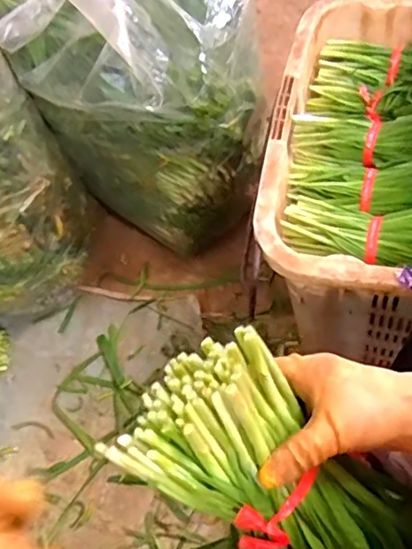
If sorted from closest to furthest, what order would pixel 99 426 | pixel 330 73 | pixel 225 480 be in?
1. pixel 225 480
2. pixel 330 73
3. pixel 99 426

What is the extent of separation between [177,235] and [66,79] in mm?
287

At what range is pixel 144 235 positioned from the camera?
105.9cm

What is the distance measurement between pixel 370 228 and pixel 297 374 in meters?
0.281

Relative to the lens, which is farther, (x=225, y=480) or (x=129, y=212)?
(x=129, y=212)

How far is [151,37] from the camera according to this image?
2.543ft

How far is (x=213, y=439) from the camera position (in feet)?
1.120

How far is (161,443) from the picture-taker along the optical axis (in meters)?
0.339

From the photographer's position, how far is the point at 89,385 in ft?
3.058

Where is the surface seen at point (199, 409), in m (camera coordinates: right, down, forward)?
(-0.002, 0.081, 0.336)

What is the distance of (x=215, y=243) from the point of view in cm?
108.4

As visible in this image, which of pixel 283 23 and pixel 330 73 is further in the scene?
pixel 283 23

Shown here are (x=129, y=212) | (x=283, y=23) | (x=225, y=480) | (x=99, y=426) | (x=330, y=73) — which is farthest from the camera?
(x=283, y=23)

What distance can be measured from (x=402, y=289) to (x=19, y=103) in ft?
1.949

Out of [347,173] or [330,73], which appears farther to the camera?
[330,73]

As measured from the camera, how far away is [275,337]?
913mm

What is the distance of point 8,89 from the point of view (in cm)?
82.4

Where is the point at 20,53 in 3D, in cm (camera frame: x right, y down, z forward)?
(-25.2, -30.9, 86.0)

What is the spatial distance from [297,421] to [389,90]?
514mm

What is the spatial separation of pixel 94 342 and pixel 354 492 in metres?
0.656

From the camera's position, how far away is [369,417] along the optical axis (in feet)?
1.155

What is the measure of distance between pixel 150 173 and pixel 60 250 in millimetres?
191

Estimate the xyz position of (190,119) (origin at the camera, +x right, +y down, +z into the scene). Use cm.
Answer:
(-1.6, -20.9, 78.7)
